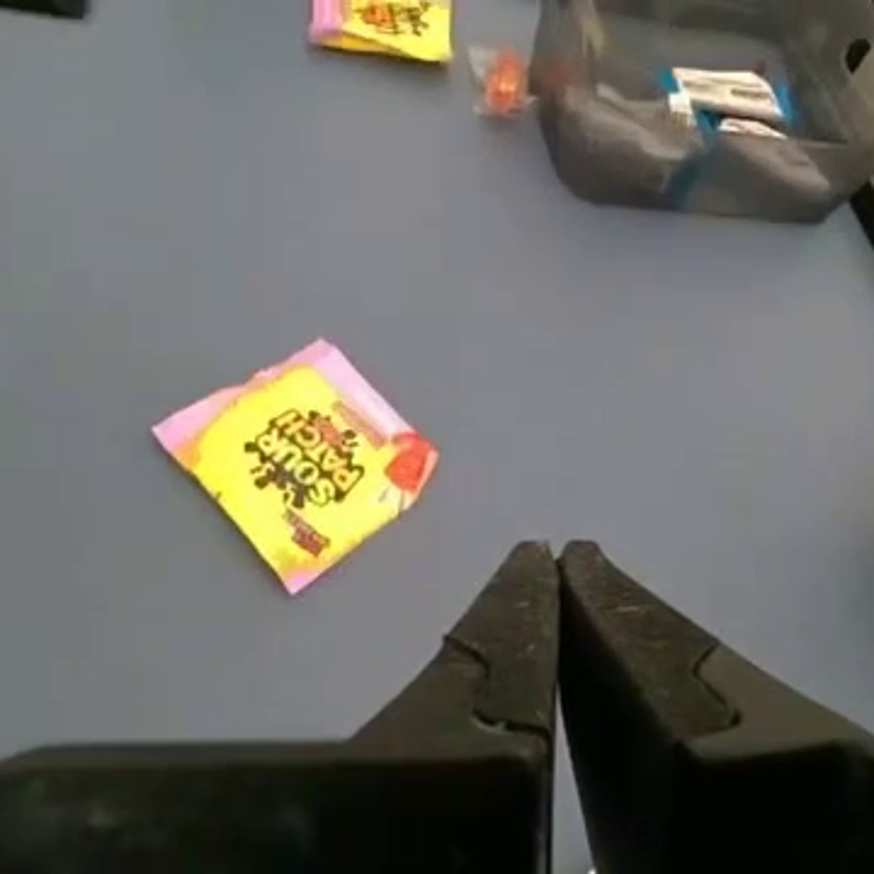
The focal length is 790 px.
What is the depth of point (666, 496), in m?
0.327
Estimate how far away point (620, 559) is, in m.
0.305
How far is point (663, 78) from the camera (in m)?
0.478
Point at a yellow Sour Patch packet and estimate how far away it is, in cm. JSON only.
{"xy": [297, 445], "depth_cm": 28.6}
